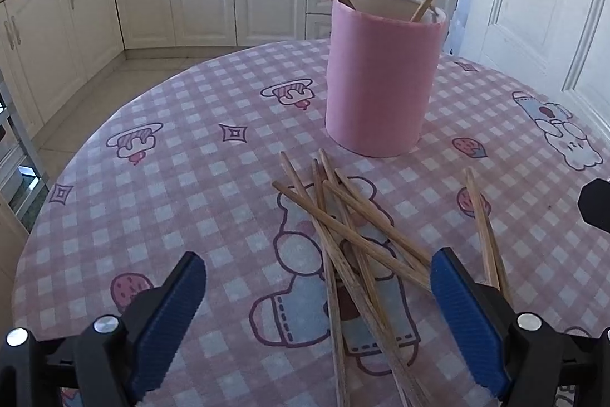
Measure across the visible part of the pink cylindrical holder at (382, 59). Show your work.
True size ≈ 7.5 cm
Edges: (327, 69), (433, 79)
Size in pixels = sqrt((433 - 327)^2 + (79 - 69)^2) = 106 px
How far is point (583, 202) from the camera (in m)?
0.11
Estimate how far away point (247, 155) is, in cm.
25.4
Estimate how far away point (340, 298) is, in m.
0.17
